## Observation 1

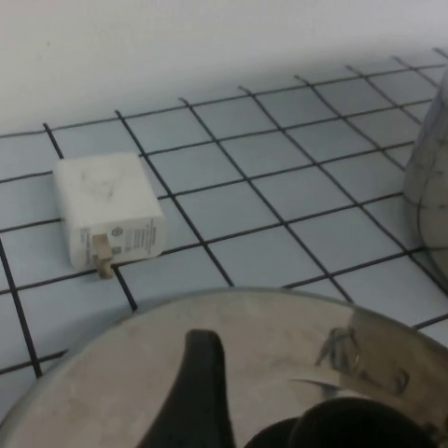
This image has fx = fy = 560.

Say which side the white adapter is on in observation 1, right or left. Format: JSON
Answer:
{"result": "left"}
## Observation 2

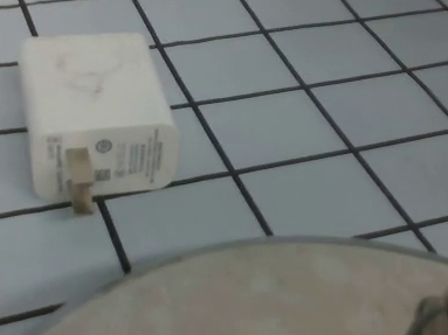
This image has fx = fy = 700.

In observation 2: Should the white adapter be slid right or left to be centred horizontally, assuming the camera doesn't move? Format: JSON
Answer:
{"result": "right"}
